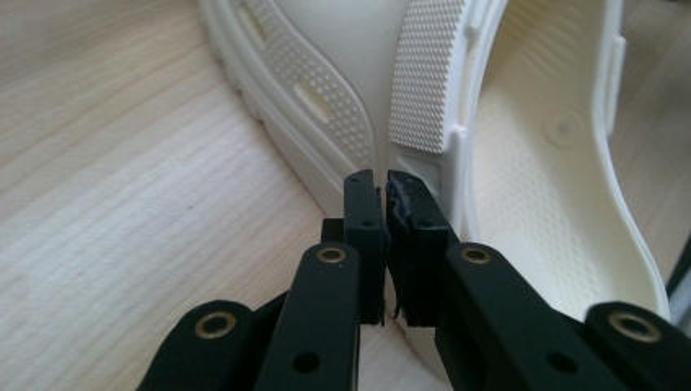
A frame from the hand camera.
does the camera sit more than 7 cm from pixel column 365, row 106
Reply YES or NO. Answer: YES.
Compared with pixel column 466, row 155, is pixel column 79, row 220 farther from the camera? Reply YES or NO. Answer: YES.
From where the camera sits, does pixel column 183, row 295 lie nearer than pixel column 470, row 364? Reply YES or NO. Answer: NO.
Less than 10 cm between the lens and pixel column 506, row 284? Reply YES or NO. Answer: YES.
